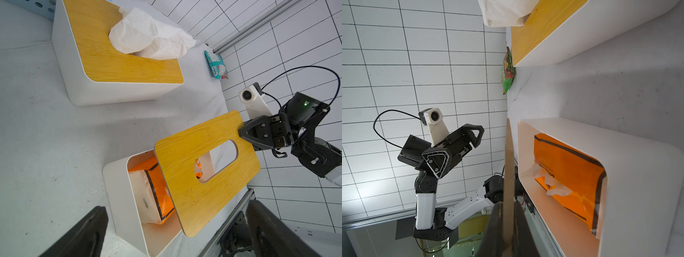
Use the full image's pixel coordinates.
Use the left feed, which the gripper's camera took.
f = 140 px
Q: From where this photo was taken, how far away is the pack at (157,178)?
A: 0.232 metres.
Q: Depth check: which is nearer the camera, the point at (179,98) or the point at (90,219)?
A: The point at (90,219).
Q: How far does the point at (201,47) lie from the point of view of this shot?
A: 0.697 metres.
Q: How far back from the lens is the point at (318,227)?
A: 0.573 metres.
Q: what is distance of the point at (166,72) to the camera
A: 0.293 metres.
